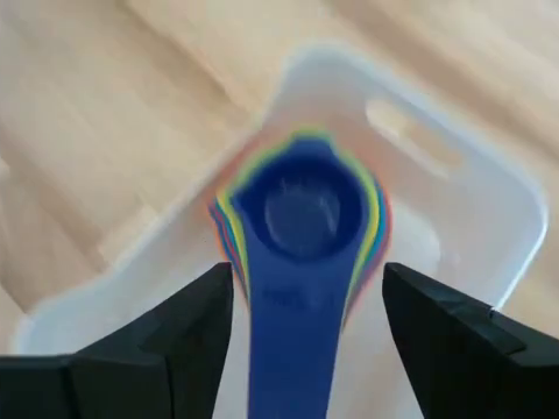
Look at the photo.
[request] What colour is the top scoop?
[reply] Dark blue
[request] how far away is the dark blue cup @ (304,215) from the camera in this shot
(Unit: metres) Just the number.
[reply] 0.163
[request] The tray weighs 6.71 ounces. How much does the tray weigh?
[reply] The tray weighs 6.71 ounces.
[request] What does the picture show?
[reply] A stack of nested, colourful measuring scoops sits in a whitish tray on a wooden surface, with two black gripper fingers on either side of the handle.
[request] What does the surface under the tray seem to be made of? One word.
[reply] Wood
